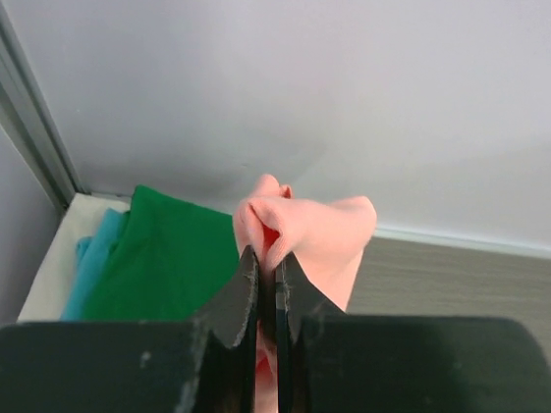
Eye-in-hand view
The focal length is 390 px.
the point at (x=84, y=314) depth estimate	0.31 m
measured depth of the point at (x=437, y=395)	0.03 m
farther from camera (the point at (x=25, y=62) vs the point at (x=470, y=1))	The point at (x=25, y=62)
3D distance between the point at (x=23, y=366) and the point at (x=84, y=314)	0.32 m
